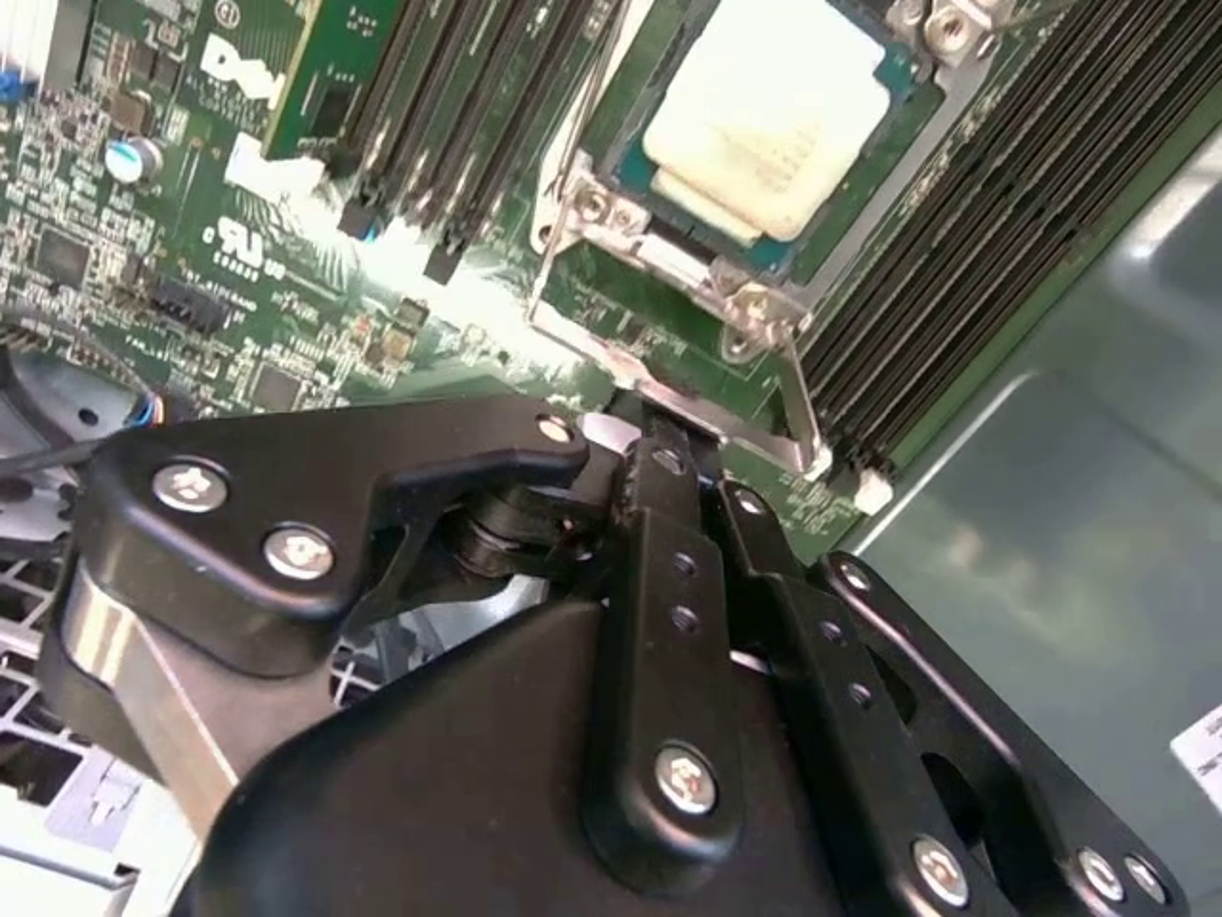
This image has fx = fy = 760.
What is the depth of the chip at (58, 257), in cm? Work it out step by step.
Actual size ≈ 1.1 cm
Opposite edges: (39, 251), (86, 266)
Size in pixels = sqrt((86 - 39)^2 + (266 - 251)^2) = 49 px
Distance from the camera = focal length * actual size / size in pixels = 760 * 1.1 / 49 = 17.1 cm
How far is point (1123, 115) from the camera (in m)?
0.169
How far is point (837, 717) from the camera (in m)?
0.079
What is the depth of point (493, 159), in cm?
17.4
